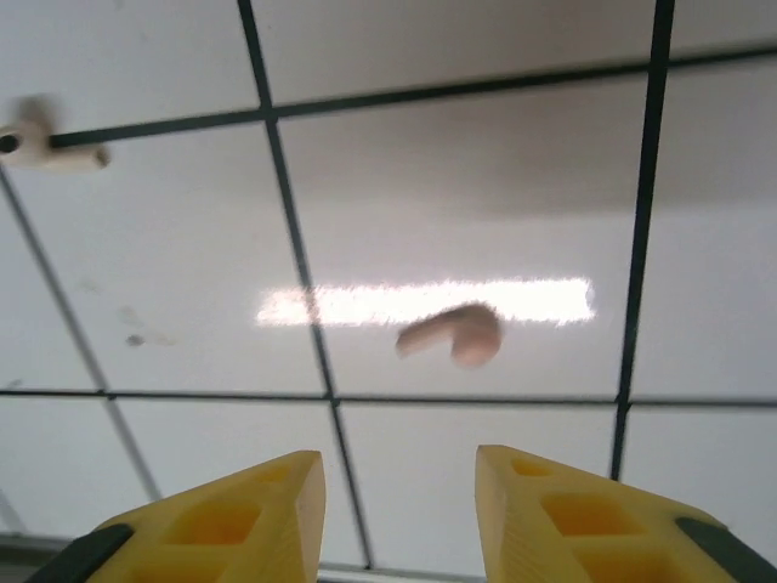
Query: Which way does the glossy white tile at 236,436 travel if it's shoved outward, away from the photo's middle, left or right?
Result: Left
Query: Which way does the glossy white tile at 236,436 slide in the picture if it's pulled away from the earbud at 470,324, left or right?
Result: Left
